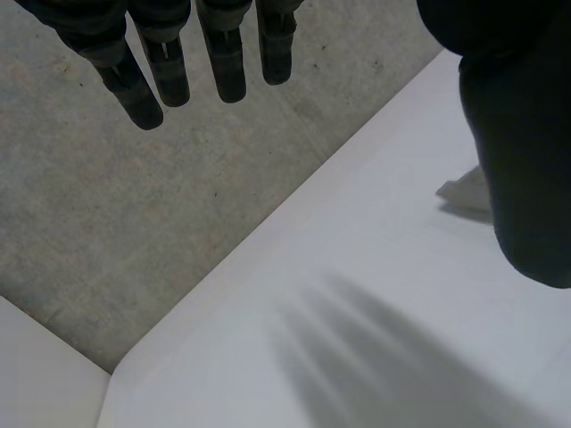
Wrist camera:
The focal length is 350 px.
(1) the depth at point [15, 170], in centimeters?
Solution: 54.3
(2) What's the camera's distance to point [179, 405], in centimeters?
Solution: 38.9
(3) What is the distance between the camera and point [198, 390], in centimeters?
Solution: 38.6
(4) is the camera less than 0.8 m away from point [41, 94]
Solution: yes
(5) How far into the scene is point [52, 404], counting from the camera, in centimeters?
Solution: 46.5
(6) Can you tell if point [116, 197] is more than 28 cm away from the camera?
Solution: yes
